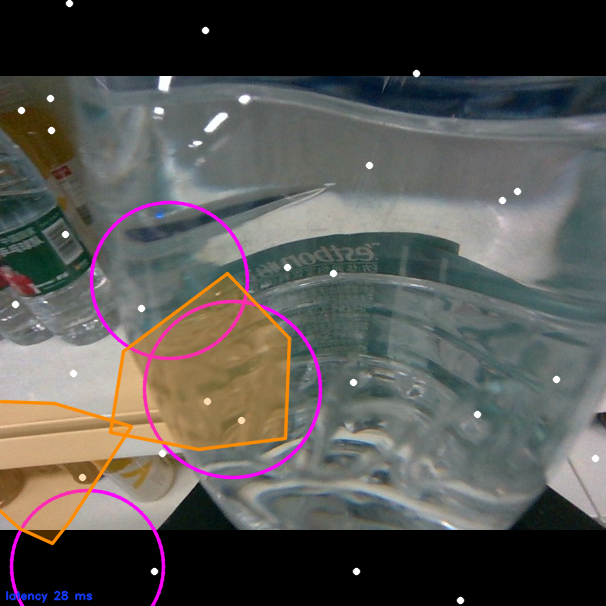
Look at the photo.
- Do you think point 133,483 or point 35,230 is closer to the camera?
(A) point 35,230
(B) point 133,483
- (A) point 35,230
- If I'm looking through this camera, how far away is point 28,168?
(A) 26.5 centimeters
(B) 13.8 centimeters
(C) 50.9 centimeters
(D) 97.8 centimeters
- (A) 26.5 centimeters
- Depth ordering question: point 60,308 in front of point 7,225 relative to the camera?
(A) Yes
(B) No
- (B) No
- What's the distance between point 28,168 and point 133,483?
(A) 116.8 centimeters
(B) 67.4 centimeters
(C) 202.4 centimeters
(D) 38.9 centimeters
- (D) 38.9 centimeters
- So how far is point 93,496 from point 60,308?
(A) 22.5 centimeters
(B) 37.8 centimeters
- (B) 37.8 centimeters
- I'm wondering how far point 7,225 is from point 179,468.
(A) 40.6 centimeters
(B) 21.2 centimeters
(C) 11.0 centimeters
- (A) 40.6 centimeters
